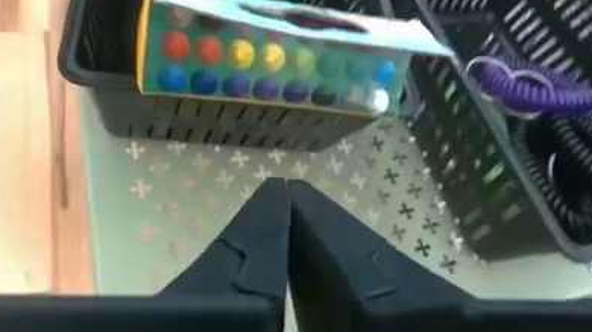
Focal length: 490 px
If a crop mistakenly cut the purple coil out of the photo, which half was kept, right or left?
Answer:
Left
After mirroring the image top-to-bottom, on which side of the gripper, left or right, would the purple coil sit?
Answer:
Right
